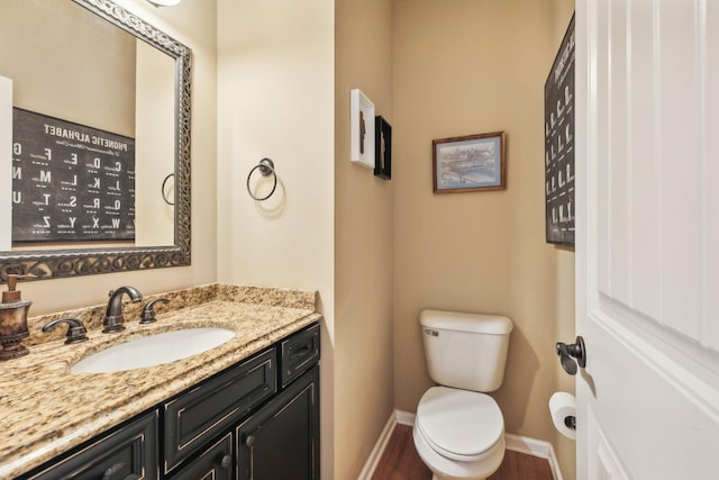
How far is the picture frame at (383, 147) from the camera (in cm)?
176.1
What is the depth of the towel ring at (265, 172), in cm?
137.5
